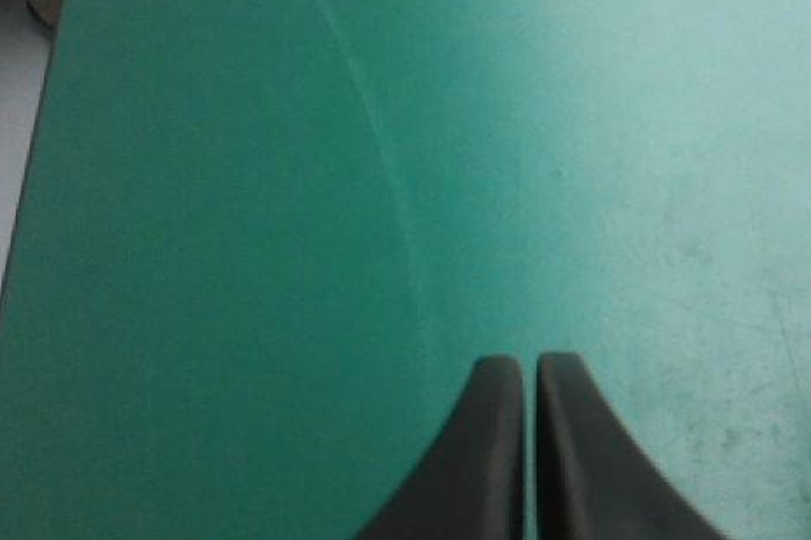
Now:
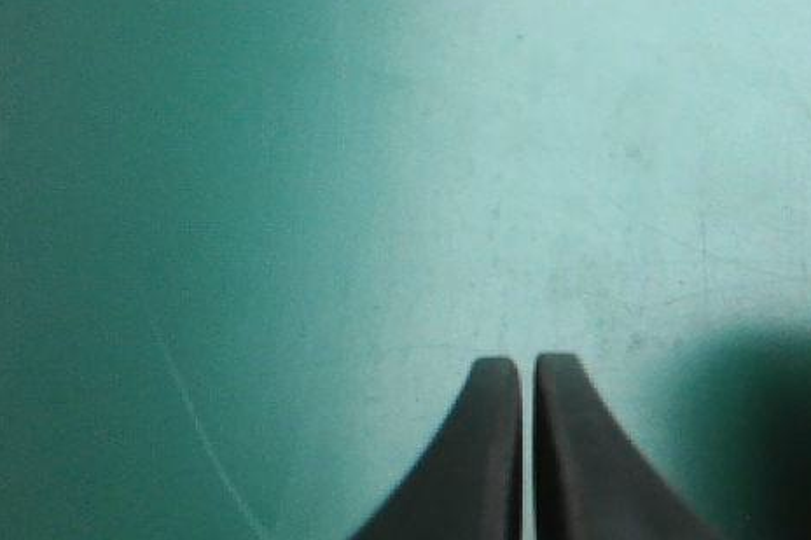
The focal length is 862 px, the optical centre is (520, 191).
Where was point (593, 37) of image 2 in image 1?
[628, 153]
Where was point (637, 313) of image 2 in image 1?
[725, 409]
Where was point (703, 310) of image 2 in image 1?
[795, 391]
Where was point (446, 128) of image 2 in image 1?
[506, 272]
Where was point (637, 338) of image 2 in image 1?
[731, 434]
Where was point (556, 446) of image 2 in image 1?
on the gripper
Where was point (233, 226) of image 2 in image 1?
[336, 406]
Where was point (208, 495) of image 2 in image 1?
out of view
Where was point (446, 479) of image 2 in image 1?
on the gripper
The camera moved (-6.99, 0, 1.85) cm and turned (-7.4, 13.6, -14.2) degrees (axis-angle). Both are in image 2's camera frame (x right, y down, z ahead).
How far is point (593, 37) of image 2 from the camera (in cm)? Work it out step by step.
In image 1: (628, 153)
Lens distortion: small
Corrected for the turn = (628, 153) rotated by (7.4, -13.6, 14.2) degrees = (444, 44)
Parallax in x = 444 - 593 = -149 px
Pixels from centre = 444 - 520 = -76 px
Depth = (focal length · move right - pixels from centre · move ahead) / parallax = (862 · (-6.99) - (-76) · 1.85) / (-149) = (-6025.38 - (-140.6)) / (-149) = -5884.78 / (-149) = 39.5 cm
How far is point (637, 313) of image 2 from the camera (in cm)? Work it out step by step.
In image 1: (725, 409)
Lens distortion: small
Corrected for the turn = (725, 409) rotated by (7.4, -13.6, 14.2) degrees = (473, 308)
Parallax in x = 473 - 637 = -164 px
Pixels from centre = 473 - 520 = -47 px
Depth = (focal length · move right - pixels from centre · move ahead) / parallax = (862 · (-6.99) - (-47) · 1.85) / (-164) = (-6025.38 - (-86.95)) / (-164) = -5938.43 / (-164) = 36.2 cm
